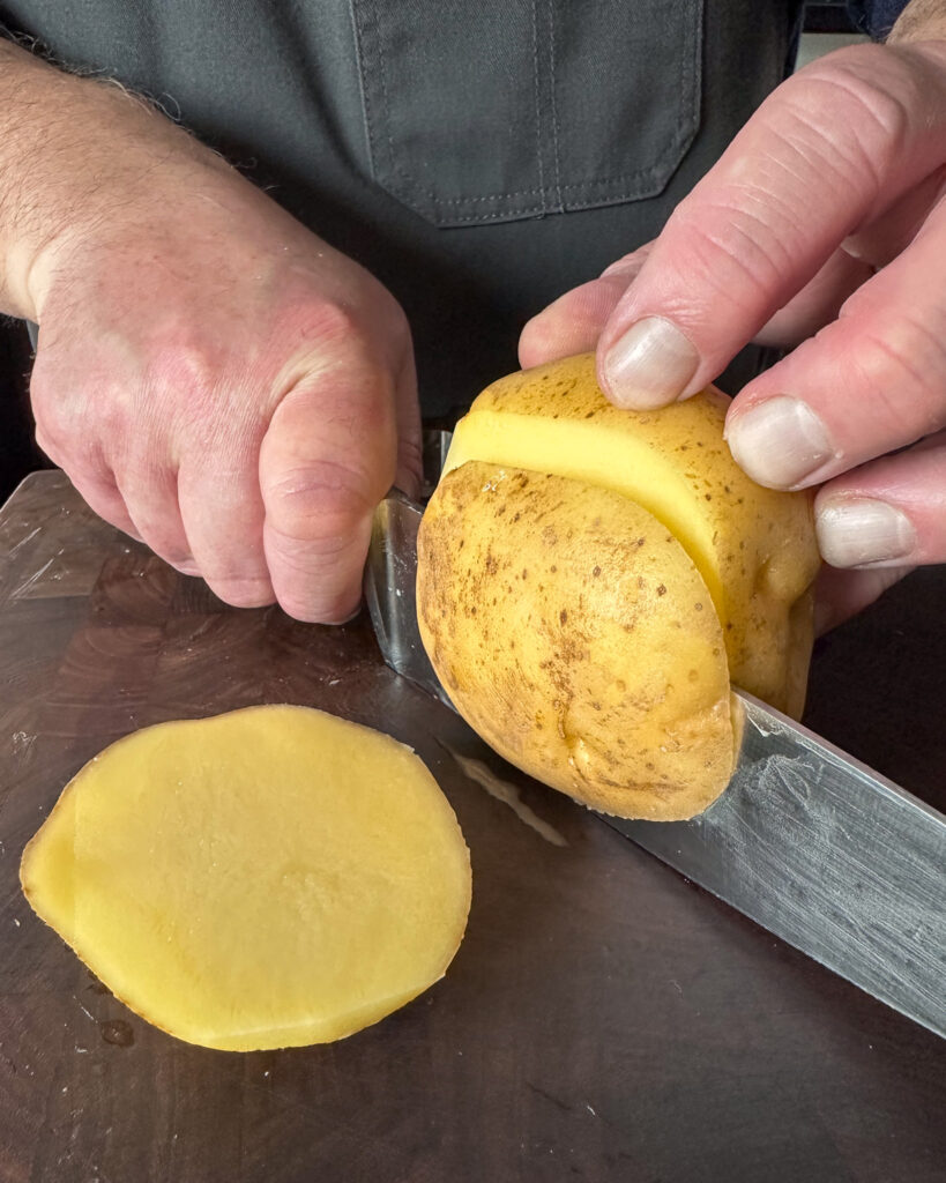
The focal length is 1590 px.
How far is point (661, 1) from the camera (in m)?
0.427
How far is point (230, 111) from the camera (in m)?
0.430
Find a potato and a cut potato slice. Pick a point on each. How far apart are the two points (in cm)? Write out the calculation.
Potato: at (609, 589), depth ~ 26.9 cm
Cut potato slice: at (255, 877), depth ~ 29.8 cm
Gap in the image plane ~ 8.4 cm
Depth gap = 29.8 - 26.9 = 2.9 cm
Total distance = sqrt(gap in the image plane**2 + depth gap**2) = sqrt(8.4**2 + 2.9**2) = 8.9 cm
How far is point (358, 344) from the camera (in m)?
0.344
